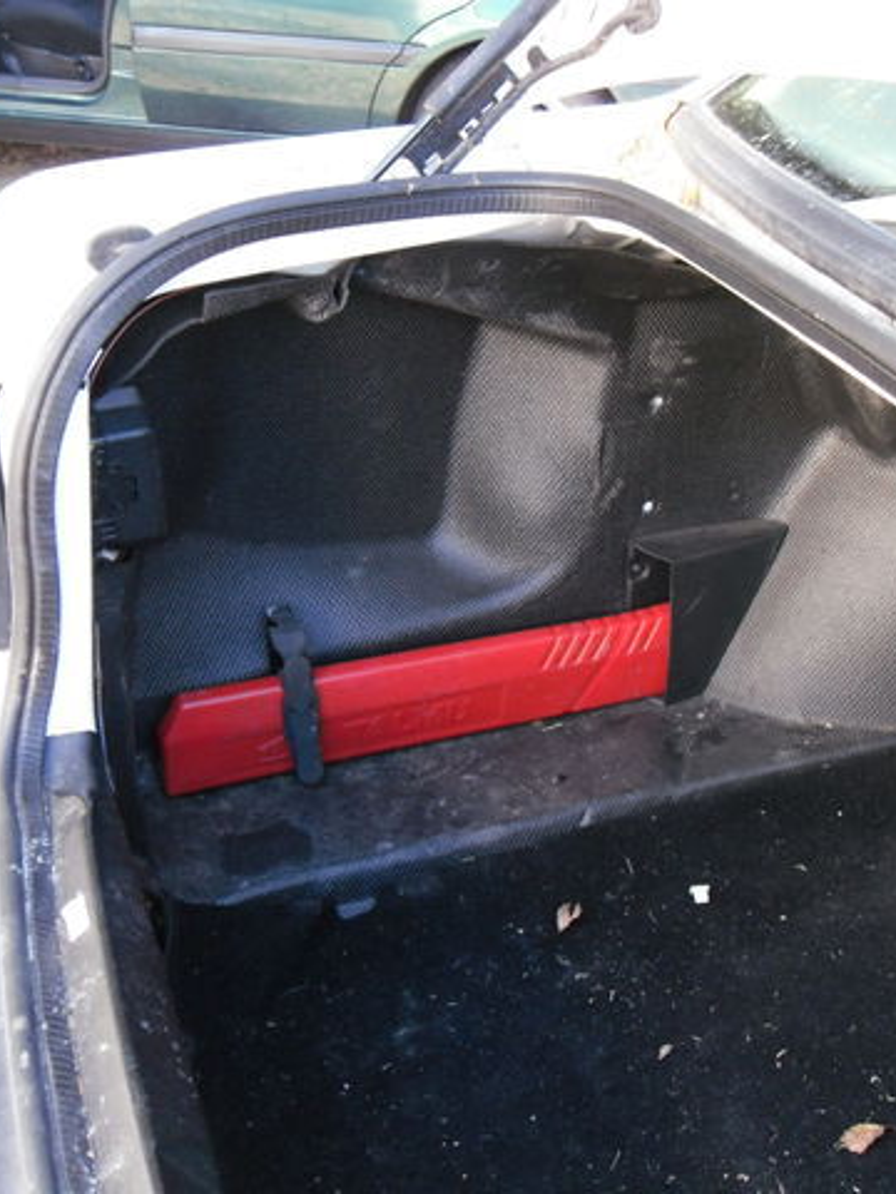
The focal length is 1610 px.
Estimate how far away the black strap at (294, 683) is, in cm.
126.0
